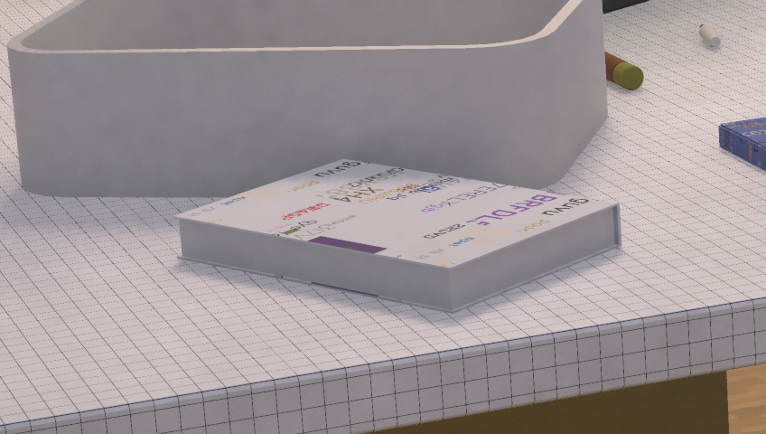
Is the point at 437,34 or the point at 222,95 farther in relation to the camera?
the point at 437,34

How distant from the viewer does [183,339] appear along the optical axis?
129.0 cm

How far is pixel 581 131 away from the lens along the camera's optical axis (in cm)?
154.8

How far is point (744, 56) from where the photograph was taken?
173.6 cm

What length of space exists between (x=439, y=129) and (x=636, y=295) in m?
0.202

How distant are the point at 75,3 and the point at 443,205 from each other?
334 mm

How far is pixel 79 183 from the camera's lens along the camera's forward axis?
1531 mm

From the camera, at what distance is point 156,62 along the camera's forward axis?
4.929 ft

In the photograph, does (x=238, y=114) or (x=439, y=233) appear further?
(x=238, y=114)

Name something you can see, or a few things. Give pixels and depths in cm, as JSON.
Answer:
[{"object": "book", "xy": [399, 233], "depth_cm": 135.0}]

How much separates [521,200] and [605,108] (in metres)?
0.234

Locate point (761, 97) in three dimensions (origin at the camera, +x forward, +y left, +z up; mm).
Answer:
(1638, -205, 65)

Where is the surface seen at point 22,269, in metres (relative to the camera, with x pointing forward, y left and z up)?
(1.412, 0.169, -0.025)

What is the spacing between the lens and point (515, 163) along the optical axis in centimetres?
147.6

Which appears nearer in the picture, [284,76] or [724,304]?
[724,304]

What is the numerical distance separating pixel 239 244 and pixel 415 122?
5.43 inches

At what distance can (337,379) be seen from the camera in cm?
123.7

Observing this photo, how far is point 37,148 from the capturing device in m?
1.536
